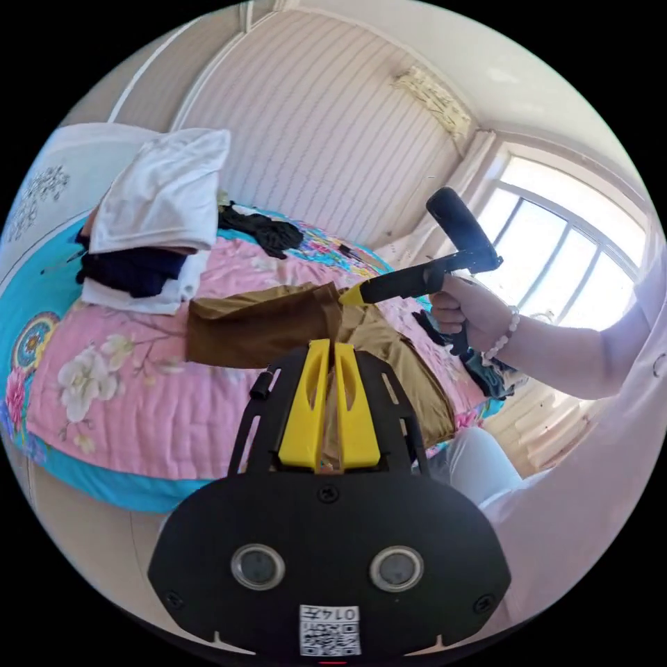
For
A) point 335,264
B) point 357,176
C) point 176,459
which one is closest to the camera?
point 176,459

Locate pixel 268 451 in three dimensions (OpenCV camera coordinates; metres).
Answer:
(-0.024, 0.039, 0.061)

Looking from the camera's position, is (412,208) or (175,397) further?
(412,208)

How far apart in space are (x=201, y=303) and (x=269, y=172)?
182.8 cm

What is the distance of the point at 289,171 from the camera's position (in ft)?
4.624

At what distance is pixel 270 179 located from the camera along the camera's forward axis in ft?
4.653

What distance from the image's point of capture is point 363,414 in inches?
2.99

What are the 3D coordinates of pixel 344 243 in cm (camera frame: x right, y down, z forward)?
(9.5, -94.8, 177.5)

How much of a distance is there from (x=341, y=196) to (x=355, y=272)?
123.9cm

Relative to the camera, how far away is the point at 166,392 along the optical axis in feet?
0.736

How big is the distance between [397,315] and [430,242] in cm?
180.8

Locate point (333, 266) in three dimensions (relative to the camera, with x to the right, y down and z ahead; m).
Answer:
(-0.008, -0.415, 1.050)

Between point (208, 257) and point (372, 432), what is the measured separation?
0.693 meters

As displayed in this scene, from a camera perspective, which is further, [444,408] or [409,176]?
[409,176]

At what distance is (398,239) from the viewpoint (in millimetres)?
2098

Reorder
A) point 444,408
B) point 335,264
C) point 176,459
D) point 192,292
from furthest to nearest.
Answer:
point 335,264 → point 444,408 → point 192,292 → point 176,459

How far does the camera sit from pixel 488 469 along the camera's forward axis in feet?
1.140

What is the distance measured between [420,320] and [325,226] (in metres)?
1.572

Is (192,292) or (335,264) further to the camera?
(335,264)

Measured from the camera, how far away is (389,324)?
74.3 cm

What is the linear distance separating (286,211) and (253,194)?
1.233 feet

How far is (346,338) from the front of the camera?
554 millimetres

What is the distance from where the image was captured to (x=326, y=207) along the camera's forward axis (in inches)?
70.03
